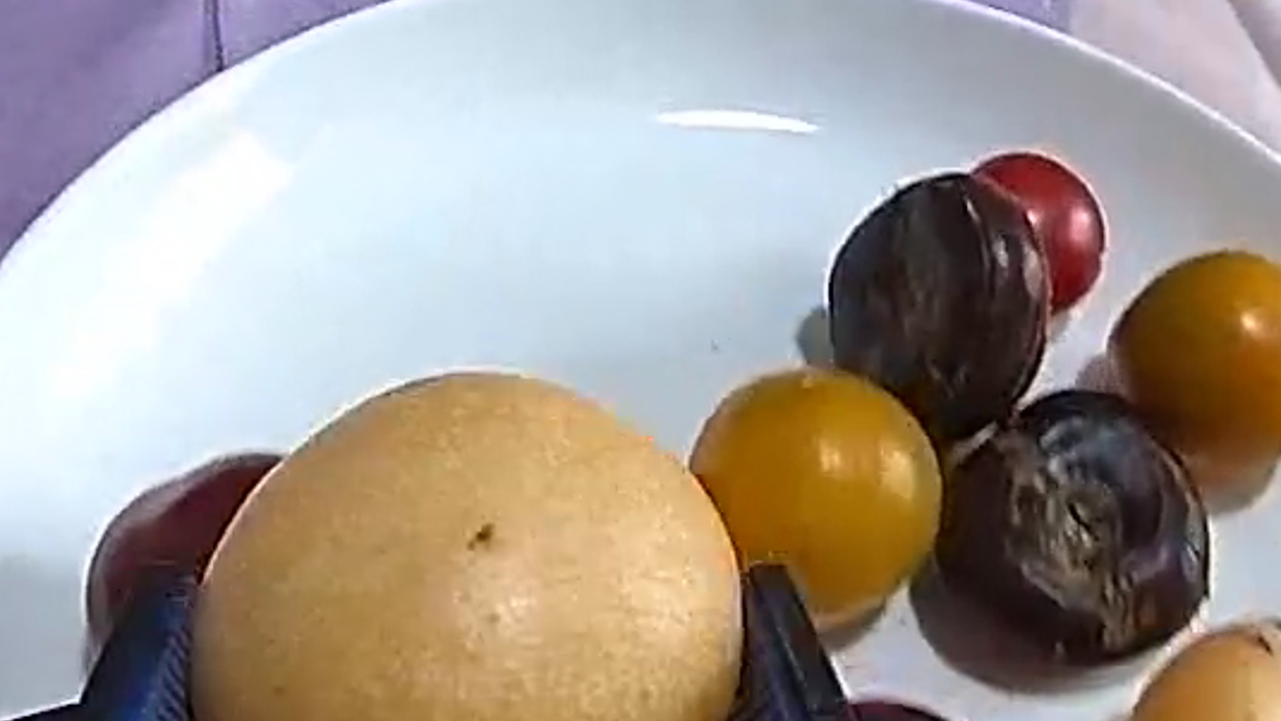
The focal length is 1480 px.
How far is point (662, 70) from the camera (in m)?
0.283
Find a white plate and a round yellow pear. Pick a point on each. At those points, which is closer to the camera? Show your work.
White plate: at (604, 130), depth ≈ 27.9 cm
Round yellow pear: at (468, 707), depth ≈ 9.7 cm
Compare the depths: 9.7 < 27.9
Answer: round yellow pear
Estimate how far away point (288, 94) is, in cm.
26.0
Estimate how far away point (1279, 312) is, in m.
0.215
